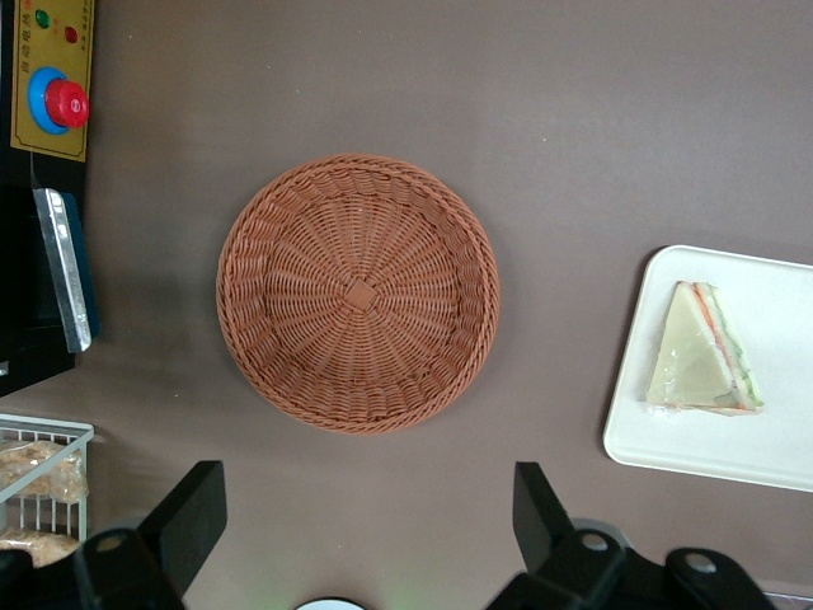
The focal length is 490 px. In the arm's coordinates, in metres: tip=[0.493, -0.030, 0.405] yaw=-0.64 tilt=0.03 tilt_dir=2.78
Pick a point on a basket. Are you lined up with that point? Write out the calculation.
Basket: at (357, 294)
Where the gripper would land: (407, 297)
Error right in the picture ≈ -0.055 m
Error up in the picture ≈ 0.004 m
Picture right, in the arm's axes = (cos(yaw), sin(yaw)) = (cos(-0.64), sin(-0.64)) = (0.802, -0.597)
Picture up, in the arm's axes = (-sin(yaw), cos(yaw)) = (0.597, 0.802)
Move = error right × picture right + error up × picture up = -0.055 × (0.802, -0.597) + 0.004 × (0.597, 0.802) = (-0.042, 0.036) m
Target = tip + move = (0.493, -0.030) + (-0.042, 0.036) = (0.451, 0.006) m
Distance to move = √((-0.042)² + 0.036²) = 0.055 m
Lined up (within 0.02 m)? 0.055 ≥ 0.02, so no
